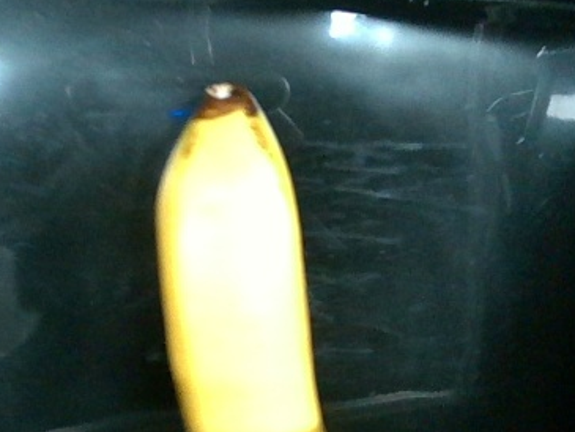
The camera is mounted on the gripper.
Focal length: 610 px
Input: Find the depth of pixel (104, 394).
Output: Looks like 18.4 centimetres.
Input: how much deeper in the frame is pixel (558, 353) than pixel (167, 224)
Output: It's 5.7 centimetres farther away.
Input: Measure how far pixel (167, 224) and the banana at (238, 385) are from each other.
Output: Around 4.3 centimetres.
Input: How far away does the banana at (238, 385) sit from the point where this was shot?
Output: Looks like 14.7 centimetres.
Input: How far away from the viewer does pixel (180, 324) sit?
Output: Its depth is about 14.7 centimetres.
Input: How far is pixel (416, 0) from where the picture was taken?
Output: Its depth is about 17.3 centimetres.
